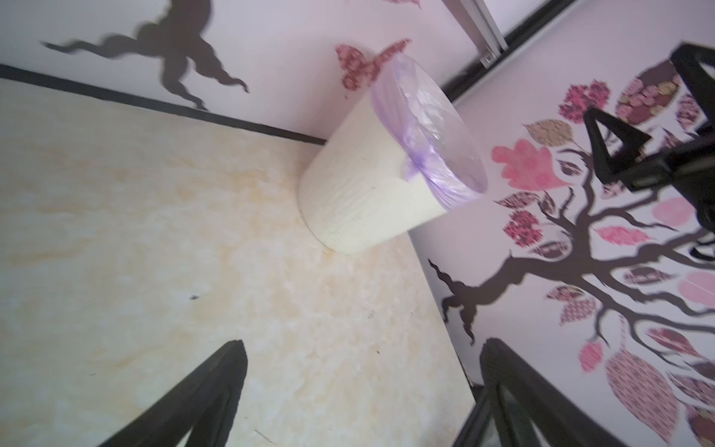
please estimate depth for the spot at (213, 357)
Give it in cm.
8.0 cm
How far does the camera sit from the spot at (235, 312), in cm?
35.9 cm
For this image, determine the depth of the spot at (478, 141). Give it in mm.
693 mm
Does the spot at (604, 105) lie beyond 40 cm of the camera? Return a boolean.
true
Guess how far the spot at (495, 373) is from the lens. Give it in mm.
86 mm
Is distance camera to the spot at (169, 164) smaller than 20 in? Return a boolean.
true
